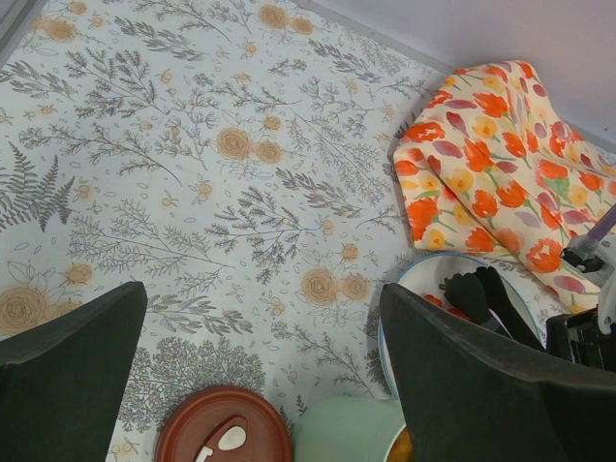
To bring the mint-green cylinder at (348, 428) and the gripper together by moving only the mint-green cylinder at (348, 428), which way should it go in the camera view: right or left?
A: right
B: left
B
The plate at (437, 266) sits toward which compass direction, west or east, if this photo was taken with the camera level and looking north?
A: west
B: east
B
